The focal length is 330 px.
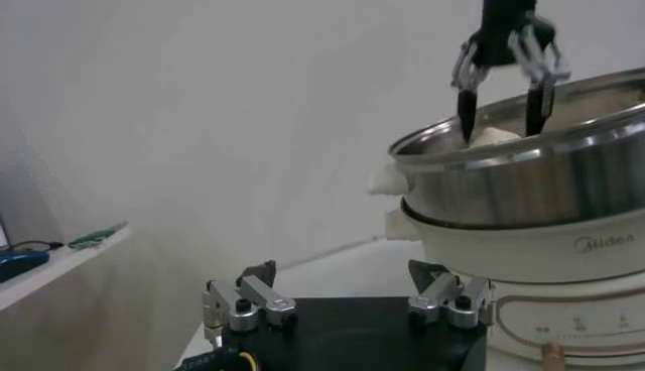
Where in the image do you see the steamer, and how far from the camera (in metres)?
(524, 193), 0.259 metres

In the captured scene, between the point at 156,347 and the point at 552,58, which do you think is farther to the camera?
the point at 156,347

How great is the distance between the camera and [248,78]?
654 millimetres

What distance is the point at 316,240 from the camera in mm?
726

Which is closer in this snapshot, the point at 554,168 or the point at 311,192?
the point at 554,168

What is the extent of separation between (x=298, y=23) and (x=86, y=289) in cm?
75.6

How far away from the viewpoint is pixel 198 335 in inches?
22.97

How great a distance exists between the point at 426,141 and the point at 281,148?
320mm

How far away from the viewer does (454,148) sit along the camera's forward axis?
469 millimetres

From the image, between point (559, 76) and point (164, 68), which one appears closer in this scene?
point (559, 76)

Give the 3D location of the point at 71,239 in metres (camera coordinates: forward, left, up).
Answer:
(0.734, 0.571, -0.114)

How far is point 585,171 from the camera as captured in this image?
0.782ft

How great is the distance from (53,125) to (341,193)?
0.615 metres

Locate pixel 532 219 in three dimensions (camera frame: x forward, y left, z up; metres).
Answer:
(0.263, -0.165, -0.025)

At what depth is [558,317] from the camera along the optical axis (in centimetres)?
27.6

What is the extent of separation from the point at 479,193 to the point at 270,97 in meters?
0.488

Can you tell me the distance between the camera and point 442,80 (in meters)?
0.646

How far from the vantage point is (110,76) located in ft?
2.163
